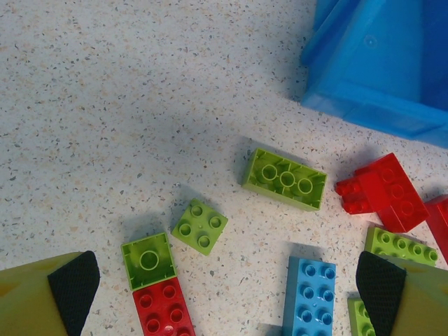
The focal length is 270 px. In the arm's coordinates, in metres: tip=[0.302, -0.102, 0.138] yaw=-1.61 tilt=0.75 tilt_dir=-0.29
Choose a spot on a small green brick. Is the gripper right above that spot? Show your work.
Small green brick: at (199, 225)
Spot straight below the gripper: (195, 252)
Error right in the picture ≈ 0.002 m
Error up in the picture ≈ 0.019 m
Picture right, in the arm's axes = (cos(yaw), sin(yaw)) = (cos(-1.61), sin(-1.61)) = (-0.039, -0.999)
Picture up, in the arm's axes = (-sin(yaw), cos(yaw)) = (0.999, -0.039)
Move = error right * picture right + error up * picture up = 0.002 * (-0.039, -0.999) + 0.019 * (0.999, -0.039) = (0.019, -0.003) m
Target = tip + move = (0.302, -0.102) + (0.019, -0.003) = (0.321, -0.105) m
Length of the move = sqrt(0.019^2 + (-0.003)^2) = 0.019 m
Lined up (within 0.02 m)? 0.019 < 0.02, so yes
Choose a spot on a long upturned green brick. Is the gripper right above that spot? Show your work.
Long upturned green brick: at (285, 178)
Spot straight below the gripper: (195, 252)
Error right in the picture ≈ 0.074 m
Error up in the picture ≈ 0.058 m
Picture right, in the arm's axes = (cos(yaw), sin(yaw)) = (cos(-1.61), sin(-1.61)) = (-0.039, -0.999)
Picture up, in the arm's axes = (-sin(yaw), cos(yaw)) = (0.999, -0.039)
Move = error right * picture right + error up * picture up = 0.074 * (-0.039, -0.999) + 0.058 * (0.999, -0.039) = (0.055, -0.076) m
Target = tip + move = (0.302, -0.102) + (0.055, -0.076) = (0.357, -0.178) m
Length of the move = sqrt(0.055^2 + (-0.076)^2) = 0.094 m
Lined up (within 0.02 m)? 0.094 >= 0.02, so no
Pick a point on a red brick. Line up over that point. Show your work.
Red brick: at (381, 192)
Spot straight below the gripper: (195, 252)
Error right in the picture ≈ 0.149 m
Error up in the picture ≈ 0.045 m
Picture right, in the arm's axes = (cos(yaw), sin(yaw)) = (cos(-1.61), sin(-1.61)) = (-0.039, -0.999)
Picture up, in the arm's axes = (-sin(yaw), cos(yaw)) = (0.999, -0.039)
Move = error right * picture right + error up * picture up = 0.149 * (-0.039, -0.999) + 0.045 * (0.999, -0.039) = (0.039, -0.151) m
Target = tip + move = (0.302, -0.102) + (0.039, -0.151) = (0.341, -0.253) m
Length of the move = sqrt(0.039^2 + (-0.151)^2) = 0.156 m
Lined up already (within 0.02 m)? 0.156 >= 0.02, so no
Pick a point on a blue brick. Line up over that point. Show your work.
Blue brick: at (308, 294)
Spot straight below the gripper: (195, 252)
Error right in the picture ≈ 0.085 m
Error up in the picture ≈ -0.032 m
Picture right, in the arm's axes = (cos(yaw), sin(yaw)) = (cos(-1.61), sin(-1.61)) = (-0.039, -0.999)
Picture up, in the arm's axes = (-sin(yaw), cos(yaw)) = (0.999, -0.039)
Move = error right * picture right + error up * picture up = 0.085 * (-0.039, -0.999) + (-0.032) * (0.999, -0.039) = (-0.035, -0.084) m
Target = tip + move = (0.302, -0.102) + (-0.035, -0.084) = (0.267, -0.186) m
Length of the move = sqrt((-0.035)^2 + (-0.084)^2) = 0.091 m
Lined up already (within 0.02 m)? 0.091 >= 0.02, so no
